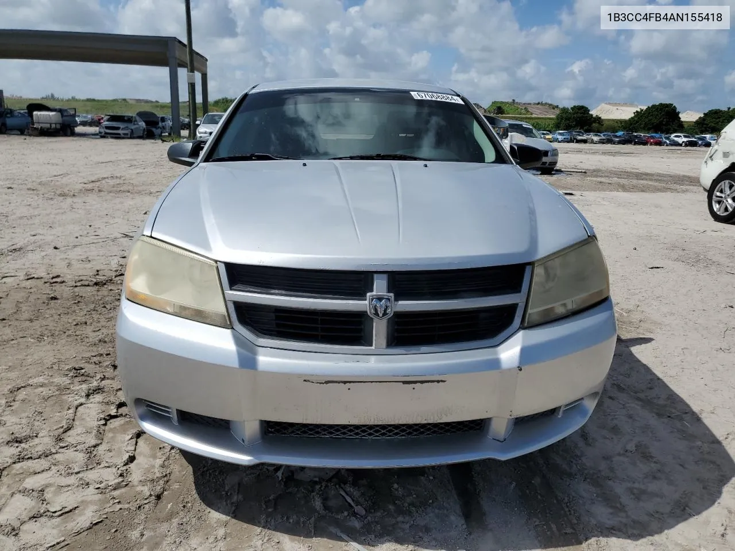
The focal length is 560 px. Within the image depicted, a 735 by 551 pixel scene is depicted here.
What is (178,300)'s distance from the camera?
1861 mm

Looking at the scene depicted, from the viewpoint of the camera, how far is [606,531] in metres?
1.99

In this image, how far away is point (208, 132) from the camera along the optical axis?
16.4 meters

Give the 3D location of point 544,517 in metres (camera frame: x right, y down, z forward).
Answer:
(0.65, 0.89, 2.04)

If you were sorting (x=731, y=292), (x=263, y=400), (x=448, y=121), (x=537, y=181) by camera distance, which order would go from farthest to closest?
(x=731, y=292) → (x=448, y=121) → (x=537, y=181) → (x=263, y=400)

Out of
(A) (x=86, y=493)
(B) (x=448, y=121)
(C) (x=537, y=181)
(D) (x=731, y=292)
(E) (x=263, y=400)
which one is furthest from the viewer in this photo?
(D) (x=731, y=292)

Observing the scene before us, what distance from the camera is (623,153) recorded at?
32906 millimetres

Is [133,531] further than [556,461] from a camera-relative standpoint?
No

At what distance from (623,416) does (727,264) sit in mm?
3774

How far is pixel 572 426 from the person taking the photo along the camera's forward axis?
1995mm

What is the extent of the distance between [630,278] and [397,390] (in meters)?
4.04

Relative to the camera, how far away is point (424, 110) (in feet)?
10.6

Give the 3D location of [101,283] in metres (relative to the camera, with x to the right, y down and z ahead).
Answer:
(-2.12, 0.06, 4.43)

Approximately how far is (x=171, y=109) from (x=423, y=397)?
35.5 metres

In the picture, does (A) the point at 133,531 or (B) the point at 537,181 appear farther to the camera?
(B) the point at 537,181

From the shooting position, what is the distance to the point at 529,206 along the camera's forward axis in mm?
2236

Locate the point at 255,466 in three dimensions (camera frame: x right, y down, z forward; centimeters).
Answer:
(-46, 78, 228)

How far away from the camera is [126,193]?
915 cm

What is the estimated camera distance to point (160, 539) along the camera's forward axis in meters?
1.89

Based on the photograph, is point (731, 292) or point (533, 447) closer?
point (533, 447)

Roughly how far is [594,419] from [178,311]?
202cm

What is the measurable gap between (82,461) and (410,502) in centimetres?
133

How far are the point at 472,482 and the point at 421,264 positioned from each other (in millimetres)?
1014
